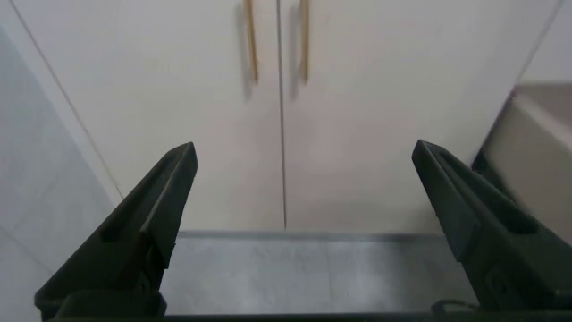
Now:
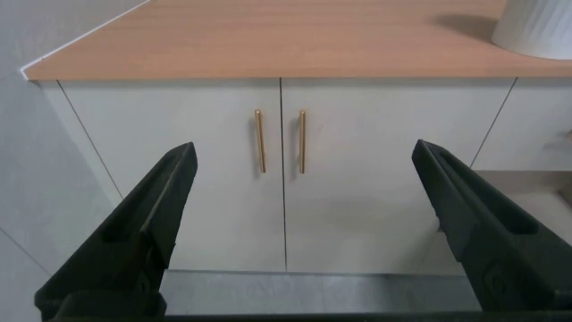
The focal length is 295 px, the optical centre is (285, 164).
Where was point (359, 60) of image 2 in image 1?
out of view
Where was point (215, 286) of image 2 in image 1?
[206, 254]
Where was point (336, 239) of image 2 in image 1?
[344, 187]
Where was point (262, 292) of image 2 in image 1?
[259, 260]
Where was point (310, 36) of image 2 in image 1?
out of view
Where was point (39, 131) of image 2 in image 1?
out of view
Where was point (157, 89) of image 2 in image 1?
out of view
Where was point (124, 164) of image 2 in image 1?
[85, 80]
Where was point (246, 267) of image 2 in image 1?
[240, 228]
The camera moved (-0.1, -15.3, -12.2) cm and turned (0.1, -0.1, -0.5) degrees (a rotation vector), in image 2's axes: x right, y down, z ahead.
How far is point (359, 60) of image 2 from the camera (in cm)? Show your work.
Match in image 1: out of view, so can't triangulate
Depth by eye ~ 50.9 cm
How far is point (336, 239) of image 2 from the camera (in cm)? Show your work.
Match in image 1: (344, 187)
Lens distortion: small
With the camera's turn undone = (344, 187) rotated by (-0.1, 0.1, 0.5) degrees = (344, 188)
Parallax in y = 188 - 239 = -51 px
Pixels from centre = 188 - 164 = 24 px
Depth = (focal length * move down - pixels from centre * move ahead) / parallax = (295 * (-15.3) - 24 * (-12.2)) / (-51) = (-4513.5 - (-292.8)) / (-51) = -4220.7 / (-51) = 82.8 cm
